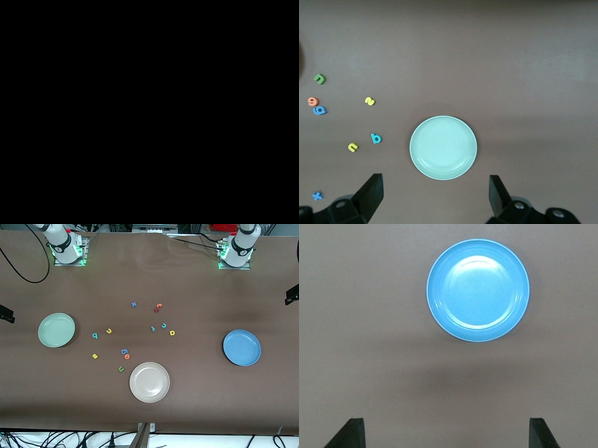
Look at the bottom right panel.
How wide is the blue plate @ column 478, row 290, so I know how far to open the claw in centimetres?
About 20 cm.

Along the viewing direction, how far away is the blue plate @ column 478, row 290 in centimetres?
55 cm or so.

